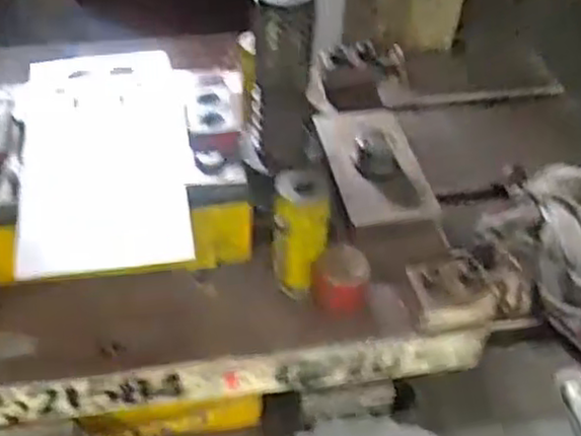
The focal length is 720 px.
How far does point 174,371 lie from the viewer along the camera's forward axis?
1.749 ft

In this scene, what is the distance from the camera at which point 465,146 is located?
3.031 feet

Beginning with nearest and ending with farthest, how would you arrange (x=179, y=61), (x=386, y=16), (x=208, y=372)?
(x=208, y=372) → (x=386, y=16) → (x=179, y=61)

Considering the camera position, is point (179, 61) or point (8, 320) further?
point (179, 61)

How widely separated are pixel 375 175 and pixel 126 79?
240 millimetres

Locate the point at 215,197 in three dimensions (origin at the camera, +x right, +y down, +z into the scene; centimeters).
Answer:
(-5.8, -1.6, 55.2)

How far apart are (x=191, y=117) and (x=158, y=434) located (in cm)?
26.8

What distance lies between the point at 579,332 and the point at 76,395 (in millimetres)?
465

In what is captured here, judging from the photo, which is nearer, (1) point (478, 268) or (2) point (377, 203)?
(1) point (478, 268)

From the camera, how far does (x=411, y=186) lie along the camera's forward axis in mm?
646

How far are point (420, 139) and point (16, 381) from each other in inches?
23.49

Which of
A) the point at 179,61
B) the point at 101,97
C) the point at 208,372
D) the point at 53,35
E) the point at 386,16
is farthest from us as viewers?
the point at 53,35

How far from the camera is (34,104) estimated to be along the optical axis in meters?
0.601

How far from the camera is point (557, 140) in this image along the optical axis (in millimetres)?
918

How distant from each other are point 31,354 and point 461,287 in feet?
1.100

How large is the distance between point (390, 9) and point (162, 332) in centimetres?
64.4

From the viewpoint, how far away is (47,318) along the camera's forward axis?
54.2 centimetres

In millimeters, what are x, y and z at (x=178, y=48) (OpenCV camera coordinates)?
(-249, -379, 1597)

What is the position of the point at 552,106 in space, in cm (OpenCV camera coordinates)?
(34.2, -14.5, 96.7)

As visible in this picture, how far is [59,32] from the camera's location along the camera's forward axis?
2.306 m

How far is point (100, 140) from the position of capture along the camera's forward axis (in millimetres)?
579

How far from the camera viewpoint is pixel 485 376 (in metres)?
0.679

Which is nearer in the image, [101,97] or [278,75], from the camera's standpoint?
[278,75]
